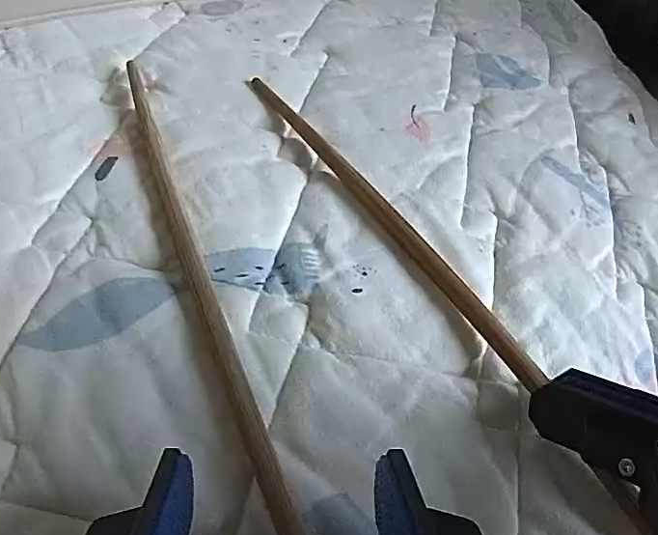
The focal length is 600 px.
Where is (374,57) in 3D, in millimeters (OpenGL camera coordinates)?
(25, 108, -294)

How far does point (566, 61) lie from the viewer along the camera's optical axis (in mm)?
360

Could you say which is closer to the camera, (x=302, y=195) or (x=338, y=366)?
(x=338, y=366)

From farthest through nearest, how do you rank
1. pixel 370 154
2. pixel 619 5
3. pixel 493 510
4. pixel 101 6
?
1. pixel 619 5
2. pixel 101 6
3. pixel 370 154
4. pixel 493 510

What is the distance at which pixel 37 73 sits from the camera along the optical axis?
0.225m

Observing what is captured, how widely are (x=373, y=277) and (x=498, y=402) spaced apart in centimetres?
5.7

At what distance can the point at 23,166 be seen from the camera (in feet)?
0.622

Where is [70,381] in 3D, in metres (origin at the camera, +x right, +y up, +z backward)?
(-0.068, -0.030, -0.145)

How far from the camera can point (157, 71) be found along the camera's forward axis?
9.54 inches

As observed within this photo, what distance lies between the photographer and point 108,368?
0.151 m

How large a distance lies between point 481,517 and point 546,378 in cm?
5.3

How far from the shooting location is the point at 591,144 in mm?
296

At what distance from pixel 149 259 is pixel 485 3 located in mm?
331

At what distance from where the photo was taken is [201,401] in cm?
15.2

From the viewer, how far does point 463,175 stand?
246 millimetres

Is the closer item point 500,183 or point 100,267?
point 100,267

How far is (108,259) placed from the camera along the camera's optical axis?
0.173 metres

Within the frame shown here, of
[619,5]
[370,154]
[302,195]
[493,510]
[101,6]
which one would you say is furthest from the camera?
[619,5]

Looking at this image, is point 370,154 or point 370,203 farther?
point 370,154

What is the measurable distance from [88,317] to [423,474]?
104mm

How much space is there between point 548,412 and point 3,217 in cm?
18.1

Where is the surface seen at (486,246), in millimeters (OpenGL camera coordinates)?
(60, 8, -220)

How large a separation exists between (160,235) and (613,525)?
0.170m
